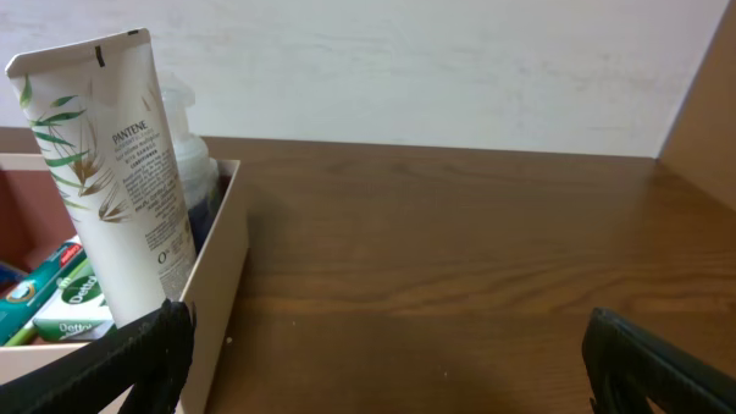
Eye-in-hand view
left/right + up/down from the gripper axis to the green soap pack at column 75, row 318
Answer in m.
0.208m left / 0.113m down

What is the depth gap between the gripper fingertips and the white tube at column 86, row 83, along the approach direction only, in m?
0.091m

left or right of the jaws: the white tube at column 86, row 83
Left

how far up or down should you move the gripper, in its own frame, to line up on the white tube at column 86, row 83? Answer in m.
0.045m up

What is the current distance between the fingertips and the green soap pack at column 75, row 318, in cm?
27.0cm

